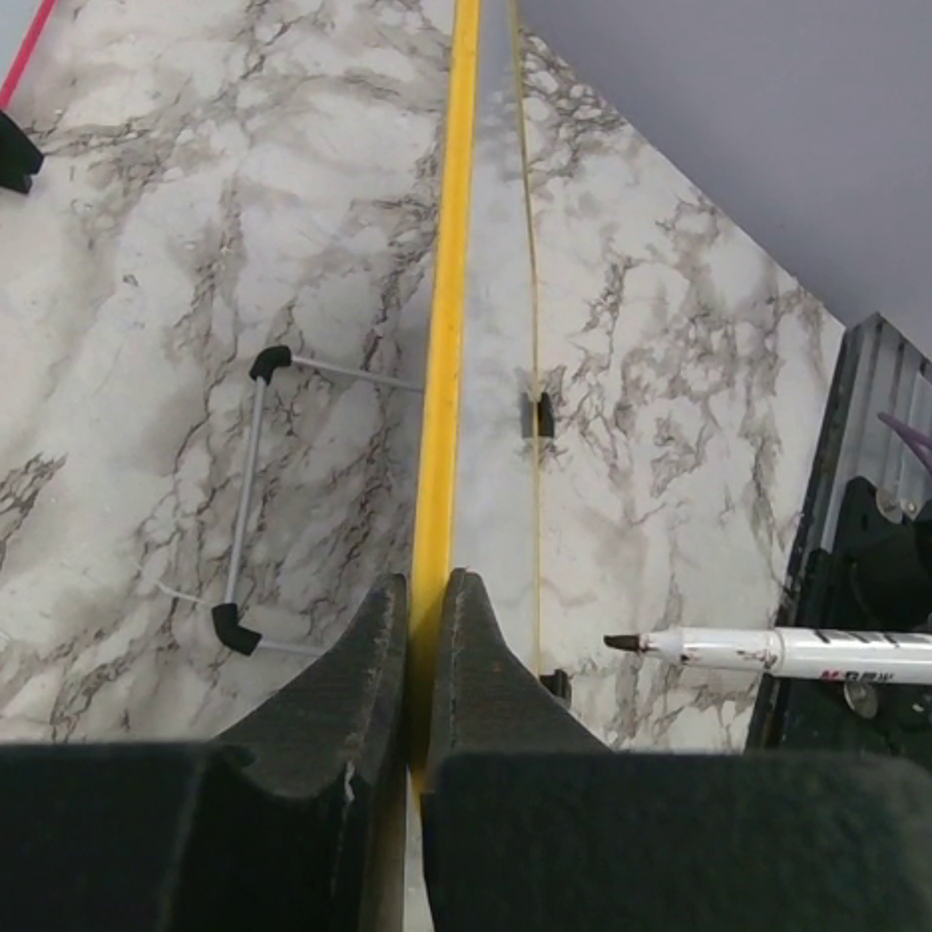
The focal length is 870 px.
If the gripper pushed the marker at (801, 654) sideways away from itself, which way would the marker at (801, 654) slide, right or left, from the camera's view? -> right
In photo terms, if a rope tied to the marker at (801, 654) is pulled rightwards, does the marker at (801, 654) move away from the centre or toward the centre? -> away from the centre
